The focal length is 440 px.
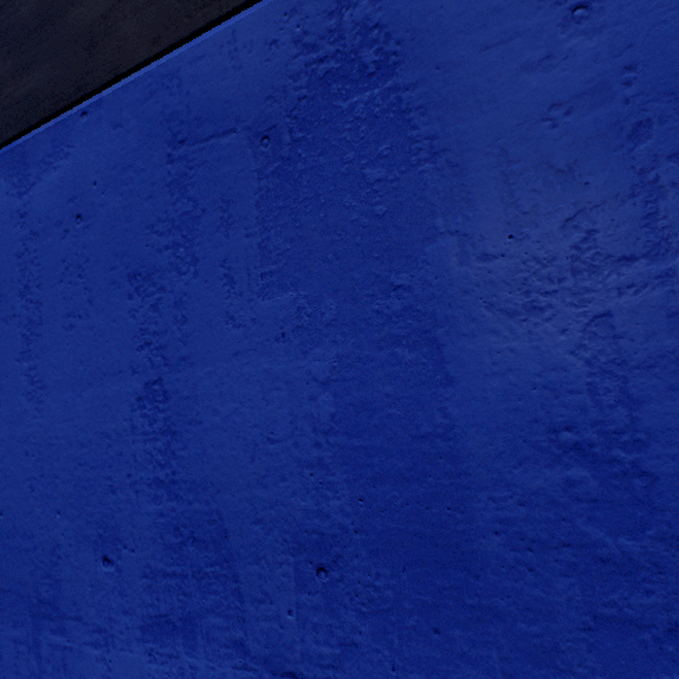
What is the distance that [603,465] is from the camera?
1.14 meters

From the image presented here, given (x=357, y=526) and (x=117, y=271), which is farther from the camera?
(x=117, y=271)

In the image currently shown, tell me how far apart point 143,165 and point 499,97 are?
1.44 m

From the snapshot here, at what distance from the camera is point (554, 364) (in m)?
1.19

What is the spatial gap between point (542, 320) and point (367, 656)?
1.16 meters

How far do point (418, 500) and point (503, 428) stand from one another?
341 mm

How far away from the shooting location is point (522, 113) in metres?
1.24

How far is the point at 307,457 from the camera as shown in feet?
5.00

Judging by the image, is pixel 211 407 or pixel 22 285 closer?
pixel 211 407

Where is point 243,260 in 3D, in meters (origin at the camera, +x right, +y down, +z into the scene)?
(-0.35, -0.30, 1.66)

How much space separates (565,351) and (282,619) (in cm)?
128

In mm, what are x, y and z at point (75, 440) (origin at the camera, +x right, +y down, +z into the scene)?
(-1177, 451, 2042)

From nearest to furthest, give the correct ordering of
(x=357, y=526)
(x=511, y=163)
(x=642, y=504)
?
(x=642, y=504) < (x=511, y=163) < (x=357, y=526)

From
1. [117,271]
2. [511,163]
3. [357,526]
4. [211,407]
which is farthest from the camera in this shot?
[117,271]

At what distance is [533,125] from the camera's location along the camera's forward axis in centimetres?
122

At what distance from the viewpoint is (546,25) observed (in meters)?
1.21

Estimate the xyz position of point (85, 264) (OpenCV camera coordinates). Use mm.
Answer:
(-1148, -343, 2044)

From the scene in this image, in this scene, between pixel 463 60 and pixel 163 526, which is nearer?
pixel 463 60

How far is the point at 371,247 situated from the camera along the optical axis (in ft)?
4.70

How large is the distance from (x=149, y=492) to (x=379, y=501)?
1.00 meters

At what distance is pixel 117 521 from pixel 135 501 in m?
0.14

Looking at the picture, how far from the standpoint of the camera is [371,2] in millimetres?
1451

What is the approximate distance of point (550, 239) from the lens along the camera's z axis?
1201 mm
